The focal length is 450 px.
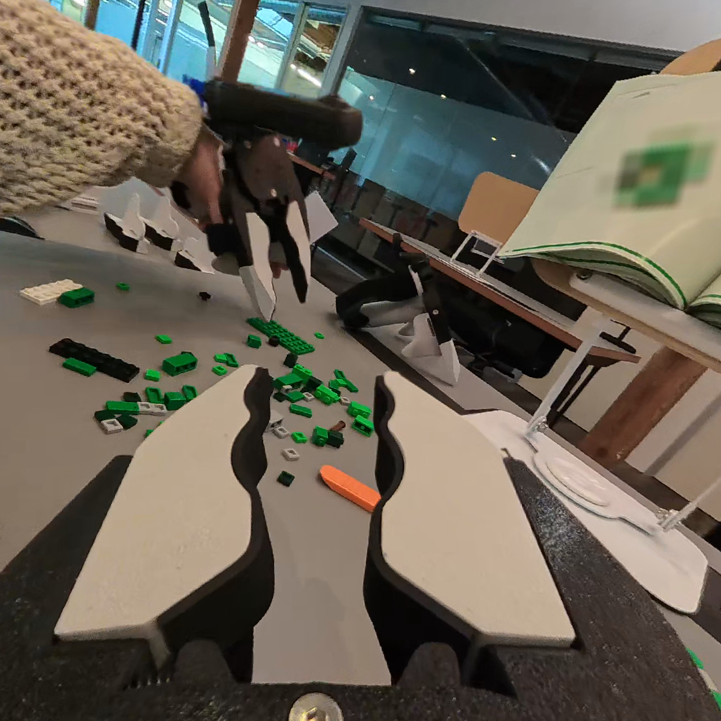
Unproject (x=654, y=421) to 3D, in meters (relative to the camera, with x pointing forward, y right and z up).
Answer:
(2.245, 1.357, -0.309)

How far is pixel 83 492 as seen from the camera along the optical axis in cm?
7.7

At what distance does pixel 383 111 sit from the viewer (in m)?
5.33

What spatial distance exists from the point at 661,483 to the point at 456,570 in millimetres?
4019

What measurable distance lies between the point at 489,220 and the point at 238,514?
2062 millimetres

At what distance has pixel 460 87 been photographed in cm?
471.7

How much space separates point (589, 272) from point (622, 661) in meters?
0.40

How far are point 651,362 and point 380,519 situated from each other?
8.283 ft

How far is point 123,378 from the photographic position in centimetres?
26.1

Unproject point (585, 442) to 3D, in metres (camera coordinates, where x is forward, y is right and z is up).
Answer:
(2.383, 1.121, -0.437)

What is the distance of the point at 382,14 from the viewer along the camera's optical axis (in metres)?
5.38

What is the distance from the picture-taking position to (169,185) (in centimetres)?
38.9

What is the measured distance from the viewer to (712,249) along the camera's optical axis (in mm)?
356

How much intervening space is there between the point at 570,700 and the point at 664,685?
0.042ft

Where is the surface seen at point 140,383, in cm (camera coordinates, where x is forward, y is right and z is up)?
(26.7, -13.7, -1.5)

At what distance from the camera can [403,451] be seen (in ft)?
0.31

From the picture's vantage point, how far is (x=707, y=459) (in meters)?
3.21
